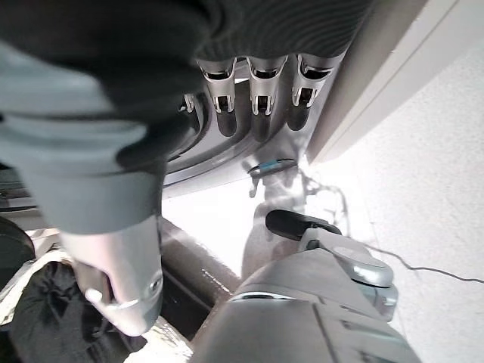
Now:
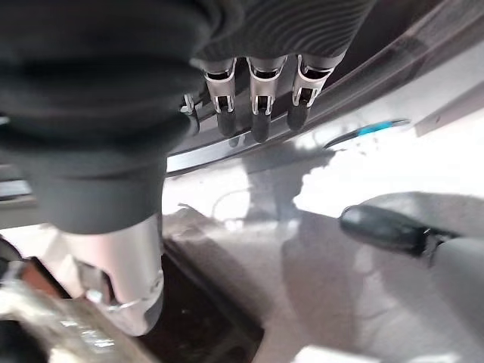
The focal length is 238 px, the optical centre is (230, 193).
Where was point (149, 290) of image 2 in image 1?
on the gripper
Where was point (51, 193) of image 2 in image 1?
on the gripper
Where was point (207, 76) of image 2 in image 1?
on the gripper
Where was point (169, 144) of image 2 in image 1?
on the gripper
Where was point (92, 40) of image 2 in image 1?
on the gripper
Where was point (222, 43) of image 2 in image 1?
on the gripper
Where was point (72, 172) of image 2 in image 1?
on the gripper
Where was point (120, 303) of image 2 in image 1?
on the gripper
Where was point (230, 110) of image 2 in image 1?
on the gripper
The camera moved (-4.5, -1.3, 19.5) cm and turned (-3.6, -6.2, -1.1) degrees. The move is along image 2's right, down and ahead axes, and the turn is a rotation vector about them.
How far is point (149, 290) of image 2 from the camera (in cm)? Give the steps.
Match in image 1: it moves with the camera, so can't triangulate
Depth ~ 8.3 cm
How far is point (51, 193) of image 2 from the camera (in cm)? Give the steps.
Match in image 1: it moves with the camera, so can't triangulate
Depth ~ 5.6 cm
